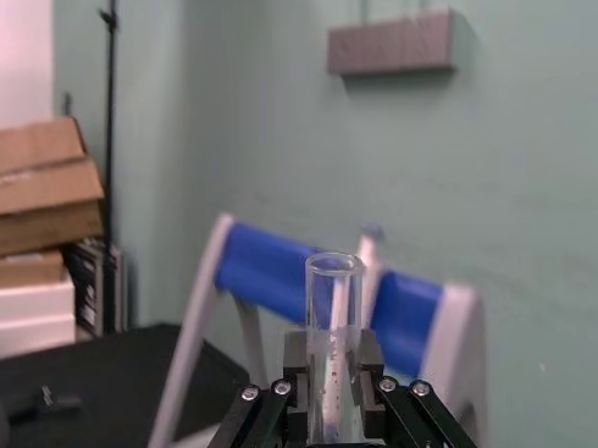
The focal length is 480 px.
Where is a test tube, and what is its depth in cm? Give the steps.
Pixel: (331, 375)
Edge pixels: (306, 348), (358, 348)
Size in the image = 358 - 306 = 52 px
Real size ~ 1.6 cm
Distance from the camera = focal length * real size / size in the image = 480 * 1.6 / 52 = 14.8 cm
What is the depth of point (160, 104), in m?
1.55
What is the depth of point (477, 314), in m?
0.33
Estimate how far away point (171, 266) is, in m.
1.53
